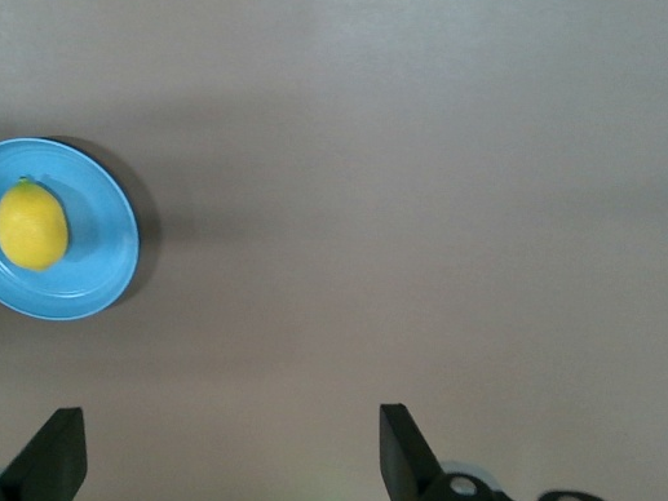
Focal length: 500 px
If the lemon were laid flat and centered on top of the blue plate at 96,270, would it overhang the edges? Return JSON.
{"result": "no"}

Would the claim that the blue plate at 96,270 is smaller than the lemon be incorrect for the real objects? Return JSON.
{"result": "yes"}

